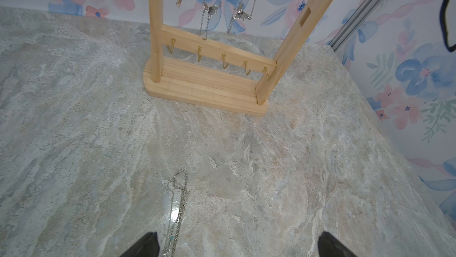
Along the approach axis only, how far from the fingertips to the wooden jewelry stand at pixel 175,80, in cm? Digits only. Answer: 27.5
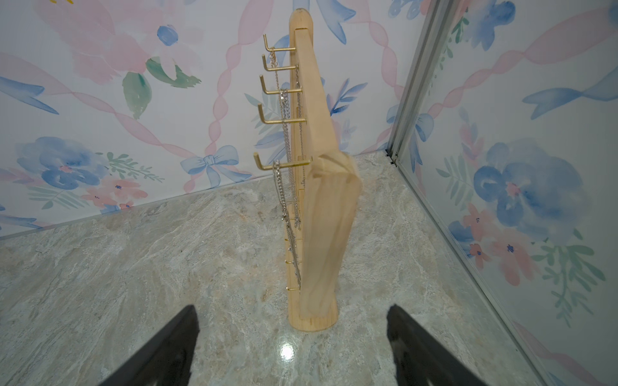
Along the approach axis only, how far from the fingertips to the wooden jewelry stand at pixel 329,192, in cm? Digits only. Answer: 3.0
